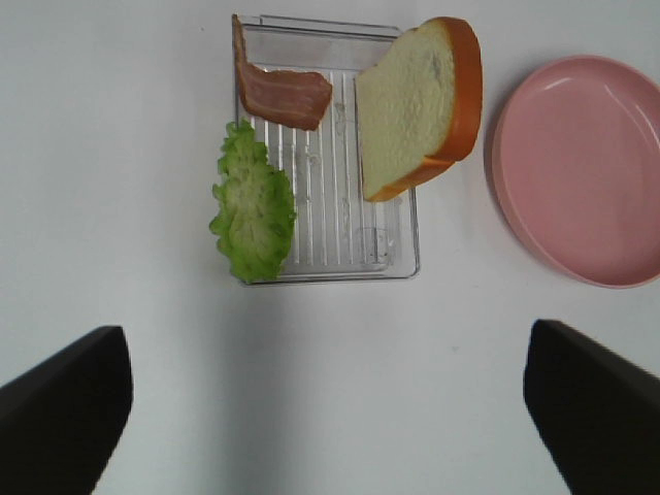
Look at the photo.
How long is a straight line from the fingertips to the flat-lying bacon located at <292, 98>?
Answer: 12.7 in
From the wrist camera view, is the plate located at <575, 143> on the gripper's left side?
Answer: no
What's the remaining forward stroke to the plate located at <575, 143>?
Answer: 14.2 in
